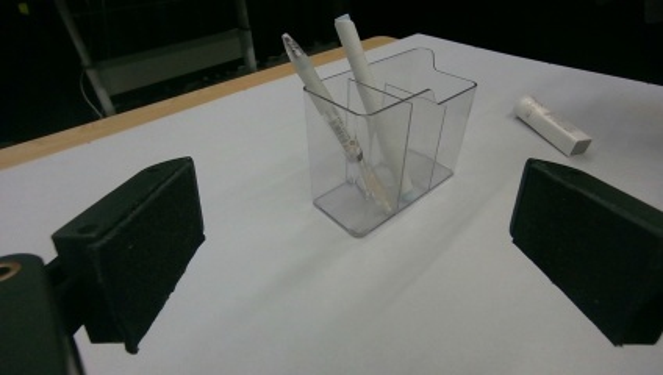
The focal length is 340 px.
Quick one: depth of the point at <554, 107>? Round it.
0.42m.
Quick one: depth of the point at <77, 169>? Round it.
0.33m.
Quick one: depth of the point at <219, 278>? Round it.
0.23m.
